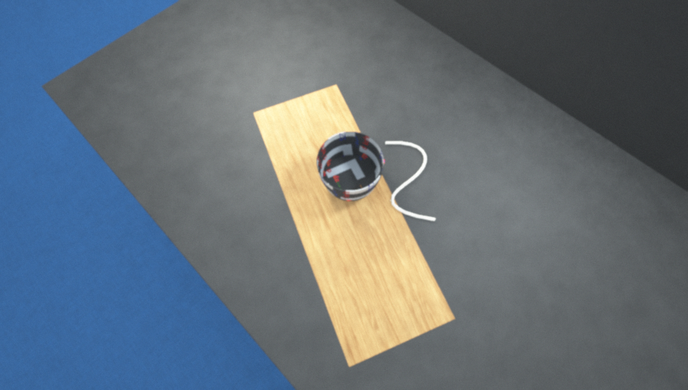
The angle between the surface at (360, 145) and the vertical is 9 degrees.
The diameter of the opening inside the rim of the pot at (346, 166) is 6 inches.
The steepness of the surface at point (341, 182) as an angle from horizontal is 0 degrees.
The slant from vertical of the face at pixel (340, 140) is 5 degrees.
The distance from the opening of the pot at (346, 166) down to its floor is 3 inches.
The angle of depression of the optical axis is 67 degrees.
